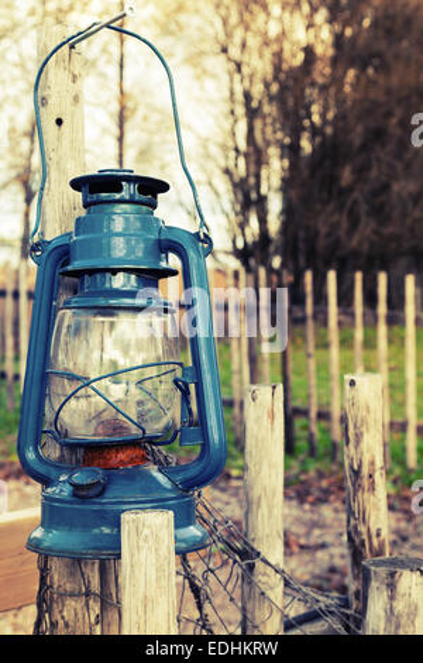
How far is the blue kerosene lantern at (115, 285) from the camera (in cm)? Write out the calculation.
Edge pixels: (115, 26), (115, 558)
True size ≈ 34.3 cm
Apparent size = 558 − 26 = 532 px
Focal length ≈ 1190 px
Depth = focal length × true size / apparent size = 1190 × 34.3 / 532 = 76.7 cm
